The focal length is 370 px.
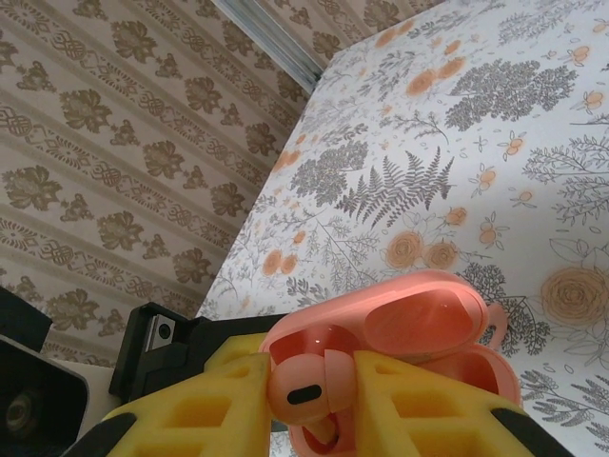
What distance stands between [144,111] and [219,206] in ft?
0.678

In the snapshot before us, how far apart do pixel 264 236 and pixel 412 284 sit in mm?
495

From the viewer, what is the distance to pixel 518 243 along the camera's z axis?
0.279 m

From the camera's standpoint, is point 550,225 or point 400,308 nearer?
point 400,308

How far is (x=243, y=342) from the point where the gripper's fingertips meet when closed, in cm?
3.4

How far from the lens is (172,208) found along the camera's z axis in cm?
65.9

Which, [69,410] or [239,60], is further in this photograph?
[239,60]

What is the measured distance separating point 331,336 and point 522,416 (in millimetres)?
46

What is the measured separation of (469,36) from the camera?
0.445 metres

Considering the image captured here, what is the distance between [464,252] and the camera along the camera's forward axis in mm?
308

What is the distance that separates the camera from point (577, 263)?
0.244m

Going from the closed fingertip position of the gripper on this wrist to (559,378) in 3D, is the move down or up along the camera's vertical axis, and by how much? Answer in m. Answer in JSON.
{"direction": "down", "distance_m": 0.055}

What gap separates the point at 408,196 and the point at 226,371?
0.338 m

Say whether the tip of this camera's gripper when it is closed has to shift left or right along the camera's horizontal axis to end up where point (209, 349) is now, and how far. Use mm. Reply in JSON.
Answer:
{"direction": "left", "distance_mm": 33}

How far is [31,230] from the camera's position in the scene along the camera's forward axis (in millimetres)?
542

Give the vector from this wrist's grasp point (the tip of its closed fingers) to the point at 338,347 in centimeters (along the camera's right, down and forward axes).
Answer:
(0.7, -0.5, 0.3)

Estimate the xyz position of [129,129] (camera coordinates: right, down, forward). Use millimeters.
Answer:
(-294, -164, 612)

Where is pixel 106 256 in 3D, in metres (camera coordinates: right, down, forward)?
(-0.328, 0.046, 0.601)

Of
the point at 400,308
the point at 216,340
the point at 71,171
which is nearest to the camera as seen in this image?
the point at 400,308

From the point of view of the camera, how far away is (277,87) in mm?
765

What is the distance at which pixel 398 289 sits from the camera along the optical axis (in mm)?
87

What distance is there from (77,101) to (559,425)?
0.686 m

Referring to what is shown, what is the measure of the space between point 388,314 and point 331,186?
1.379ft

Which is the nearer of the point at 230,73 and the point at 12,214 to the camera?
the point at 12,214

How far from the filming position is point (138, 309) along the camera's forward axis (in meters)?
0.149

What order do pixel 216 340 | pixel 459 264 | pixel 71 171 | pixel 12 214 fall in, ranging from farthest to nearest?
pixel 71 171, pixel 12 214, pixel 459 264, pixel 216 340

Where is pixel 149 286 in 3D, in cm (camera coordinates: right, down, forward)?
(-27.3, 10.0, 64.2)
